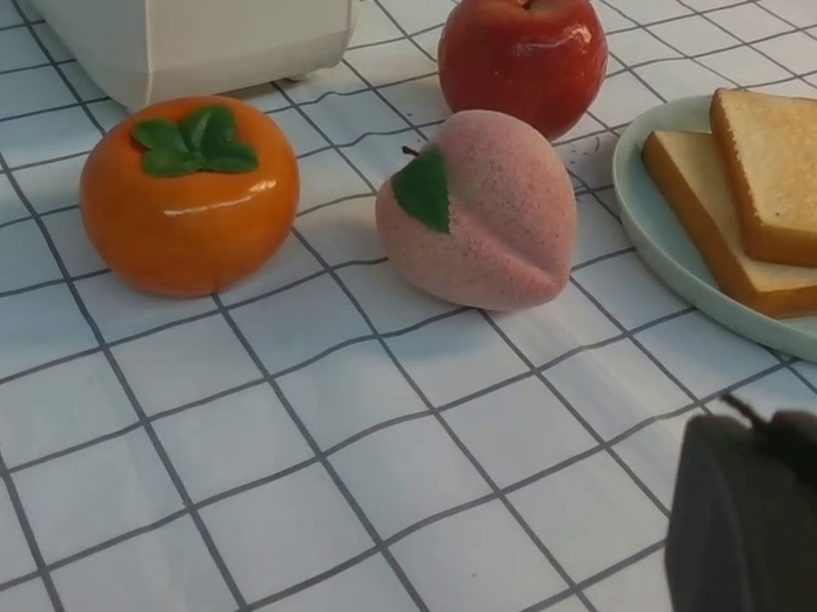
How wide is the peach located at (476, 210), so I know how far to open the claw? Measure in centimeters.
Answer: Approximately 7.6 cm
